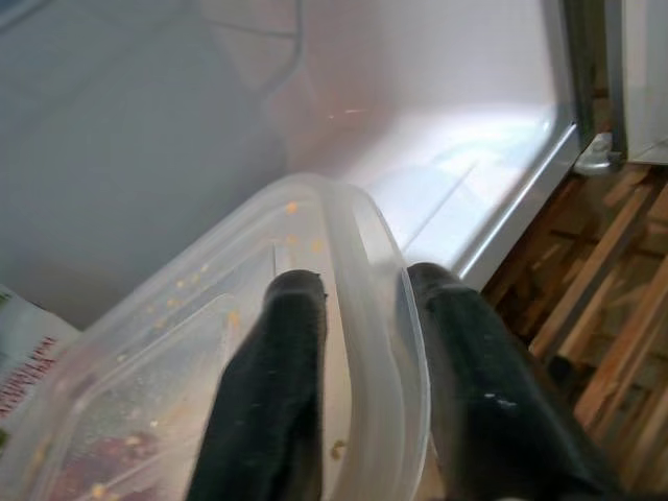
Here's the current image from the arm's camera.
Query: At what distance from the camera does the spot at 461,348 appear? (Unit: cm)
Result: 6.6 cm.
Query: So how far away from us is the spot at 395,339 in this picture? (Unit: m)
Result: 0.088 m.
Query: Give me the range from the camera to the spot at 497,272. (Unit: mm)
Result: 260 mm.
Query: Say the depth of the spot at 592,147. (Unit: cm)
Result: 25.2 cm.
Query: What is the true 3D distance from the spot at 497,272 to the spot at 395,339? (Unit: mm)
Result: 193 mm.
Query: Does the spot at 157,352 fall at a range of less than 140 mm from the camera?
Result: No.
